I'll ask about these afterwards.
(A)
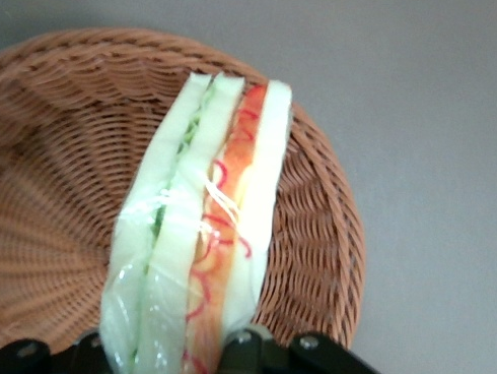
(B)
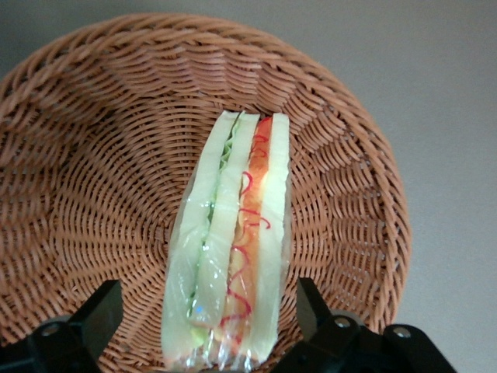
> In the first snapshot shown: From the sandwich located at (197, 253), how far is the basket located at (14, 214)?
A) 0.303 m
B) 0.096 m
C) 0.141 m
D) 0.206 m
D
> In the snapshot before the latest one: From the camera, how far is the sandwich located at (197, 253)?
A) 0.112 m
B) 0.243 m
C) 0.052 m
A
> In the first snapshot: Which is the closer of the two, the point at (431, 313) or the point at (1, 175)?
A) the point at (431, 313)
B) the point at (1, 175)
B
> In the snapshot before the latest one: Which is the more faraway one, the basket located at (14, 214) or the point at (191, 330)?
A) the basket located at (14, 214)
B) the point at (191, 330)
A
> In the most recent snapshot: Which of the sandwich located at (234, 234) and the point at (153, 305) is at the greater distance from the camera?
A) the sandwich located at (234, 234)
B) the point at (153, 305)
B
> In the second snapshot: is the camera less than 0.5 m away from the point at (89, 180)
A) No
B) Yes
B
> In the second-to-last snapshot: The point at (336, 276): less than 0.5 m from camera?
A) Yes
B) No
A
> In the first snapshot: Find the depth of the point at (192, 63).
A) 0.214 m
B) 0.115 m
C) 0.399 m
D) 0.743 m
A
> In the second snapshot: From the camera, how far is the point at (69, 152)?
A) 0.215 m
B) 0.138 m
A
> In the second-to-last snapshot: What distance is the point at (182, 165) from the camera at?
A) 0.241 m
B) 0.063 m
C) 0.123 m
C
